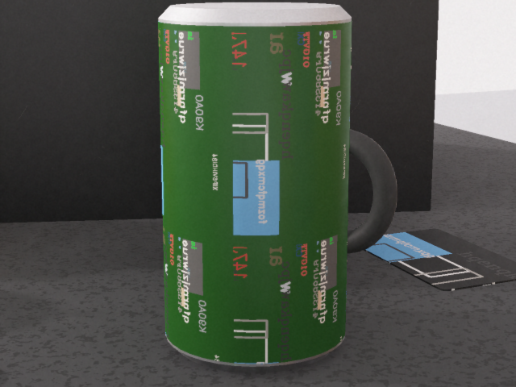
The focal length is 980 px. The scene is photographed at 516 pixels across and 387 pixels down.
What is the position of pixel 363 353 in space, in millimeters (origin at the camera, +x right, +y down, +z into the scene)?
(38, 57, 350)

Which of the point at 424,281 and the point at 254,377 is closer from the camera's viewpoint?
the point at 254,377

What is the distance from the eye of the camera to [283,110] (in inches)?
12.22

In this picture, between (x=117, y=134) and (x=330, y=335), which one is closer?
(x=330, y=335)

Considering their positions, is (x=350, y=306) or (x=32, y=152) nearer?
(x=350, y=306)

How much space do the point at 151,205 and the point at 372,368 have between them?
22.7cm

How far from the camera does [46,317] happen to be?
15.23 inches

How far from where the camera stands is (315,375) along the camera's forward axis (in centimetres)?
33.2

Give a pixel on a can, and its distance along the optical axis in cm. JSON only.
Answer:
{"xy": [255, 181], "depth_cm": 31.4}

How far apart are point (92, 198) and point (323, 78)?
245mm

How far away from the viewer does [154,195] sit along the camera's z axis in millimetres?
534

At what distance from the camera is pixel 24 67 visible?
1.675 feet

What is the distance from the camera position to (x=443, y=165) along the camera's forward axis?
0.677 meters

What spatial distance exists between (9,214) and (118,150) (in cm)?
6.9

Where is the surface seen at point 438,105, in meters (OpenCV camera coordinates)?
(1.025, -0.502, 5.570)

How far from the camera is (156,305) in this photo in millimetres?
400

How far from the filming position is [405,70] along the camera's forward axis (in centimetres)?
53.3

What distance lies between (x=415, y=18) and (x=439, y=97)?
549.7 centimetres
